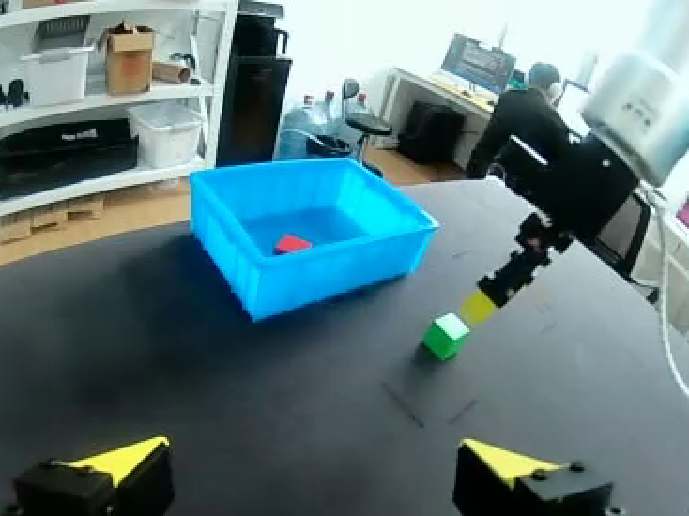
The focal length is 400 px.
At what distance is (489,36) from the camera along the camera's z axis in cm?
293.3

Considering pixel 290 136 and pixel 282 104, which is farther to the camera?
pixel 290 136

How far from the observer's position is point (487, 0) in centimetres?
268.3

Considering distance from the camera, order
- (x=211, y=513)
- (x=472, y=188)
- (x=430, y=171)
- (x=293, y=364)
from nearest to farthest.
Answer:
1. (x=211, y=513)
2. (x=293, y=364)
3. (x=472, y=188)
4. (x=430, y=171)

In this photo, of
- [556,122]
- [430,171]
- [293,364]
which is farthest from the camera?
[430,171]

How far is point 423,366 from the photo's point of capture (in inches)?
13.68

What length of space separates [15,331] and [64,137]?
154.1 cm

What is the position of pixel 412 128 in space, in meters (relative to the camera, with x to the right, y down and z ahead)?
(0.521, -0.991, 2.879)

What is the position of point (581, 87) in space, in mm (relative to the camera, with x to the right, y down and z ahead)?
(1828, -1356, 2448)

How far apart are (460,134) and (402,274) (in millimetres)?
2912

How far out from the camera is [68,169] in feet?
4.39

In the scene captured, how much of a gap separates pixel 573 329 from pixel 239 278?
0.44 meters

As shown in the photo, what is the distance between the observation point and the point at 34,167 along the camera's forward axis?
1.23m

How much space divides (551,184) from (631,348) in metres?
0.41

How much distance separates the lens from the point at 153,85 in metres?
1.37

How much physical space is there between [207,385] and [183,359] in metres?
0.03

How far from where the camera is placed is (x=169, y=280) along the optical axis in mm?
352

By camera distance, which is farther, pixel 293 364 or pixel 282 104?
pixel 282 104

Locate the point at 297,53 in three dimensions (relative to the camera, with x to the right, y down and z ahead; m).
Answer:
(-0.250, -1.210, 2.093)

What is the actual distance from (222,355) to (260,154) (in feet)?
6.22

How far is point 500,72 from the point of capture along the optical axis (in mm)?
2423

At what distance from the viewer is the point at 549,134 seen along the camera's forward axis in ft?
5.62

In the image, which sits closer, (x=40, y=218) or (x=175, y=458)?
(x=175, y=458)
